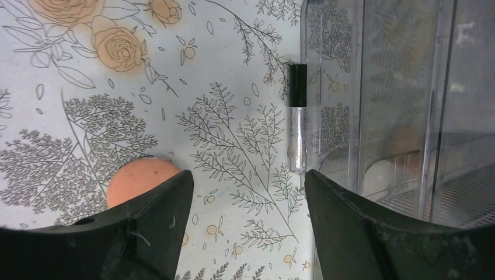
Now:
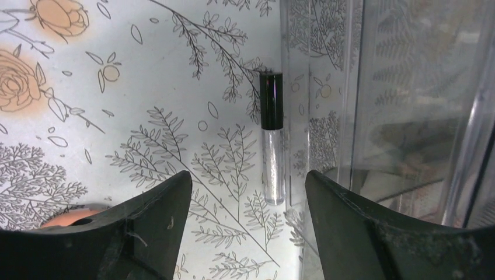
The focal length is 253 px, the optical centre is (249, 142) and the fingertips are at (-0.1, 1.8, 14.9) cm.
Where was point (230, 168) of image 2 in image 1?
[264, 139]
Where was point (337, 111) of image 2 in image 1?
[344, 103]
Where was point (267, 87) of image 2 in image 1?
[296, 73]
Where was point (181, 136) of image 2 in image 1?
[231, 107]
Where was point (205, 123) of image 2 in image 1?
[249, 99]
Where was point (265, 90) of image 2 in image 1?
[294, 76]
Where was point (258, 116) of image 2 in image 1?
[286, 99]
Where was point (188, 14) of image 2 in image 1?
[244, 18]
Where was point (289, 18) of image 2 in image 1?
[310, 29]
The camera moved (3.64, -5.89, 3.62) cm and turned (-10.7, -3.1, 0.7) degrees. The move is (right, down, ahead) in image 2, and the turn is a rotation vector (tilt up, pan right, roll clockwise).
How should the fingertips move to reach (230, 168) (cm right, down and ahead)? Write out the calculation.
Match in image 1: (264, 139)
Lens distortion: small
Without the rotation = (264, 139) rotated by (10.7, 3.1, -0.7) degrees = (278, 91)
Shift in y = 91 - 168 = -77 px
Pixels from centre = 91 - 142 = -51 px
Depth = (focal length · move down - pixels from centre · move ahead) / shift = (253 · (-5.89) - (-51) · 3.62) / (-77) = (-1490.17 - (-184.62)) / (-77) = -1305.55 / (-77) = 17.0 cm
Right of the camera = (x - centre x) · depth / focal length = (230 - 249) · 17.0 / 253 = -1.3 cm
Down from the camera = (y - centre y) · depth / focal length = (168 - 142) · 17.0 / 253 = 1.7 cm
Offset = (right, down, depth) - fingertips = (-1.3, 1.7, 17.0) - (-0.1, 1.8, 14.9) = (-1.2, -0.1, 2.1) cm
If I closed now, would that point be between the fingertips? maybe
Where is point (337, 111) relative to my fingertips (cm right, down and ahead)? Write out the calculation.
Match in image 1: (344, 103)
Lens distortion: small
Without the rotation = (344, 103) rotated by (10.7, 3.1, -0.7) degrees = (364, 50)
Shift in y = 50 - 111 = -61 px
Pixels from centre = 50 - 142 = -92 px
Depth = (focal length · move down - pixels from centre · move ahead) / shift = (253 · (-5.89) - (-92) · 3.62) / (-61) = (-1490.17 - (-333.04)) / (-61) = -1157.13 / (-61) = 19.0 cm
Right of the camera = (x - centre x) · depth / focal length = (337 - 249) · 19.0 / 253 = 6.6 cm
Down from the camera = (y - centre y) · depth / focal length = (111 - 142) · 19.0 / 253 = -2.3 cm
Offset = (right, down, depth) - fingertips = (6.6, -2.3, 19.0) - (-0.1, 1.8, 14.9) = (6.7, -4.1, 4.1) cm
If I closed now, would that point be between the fingertips? no
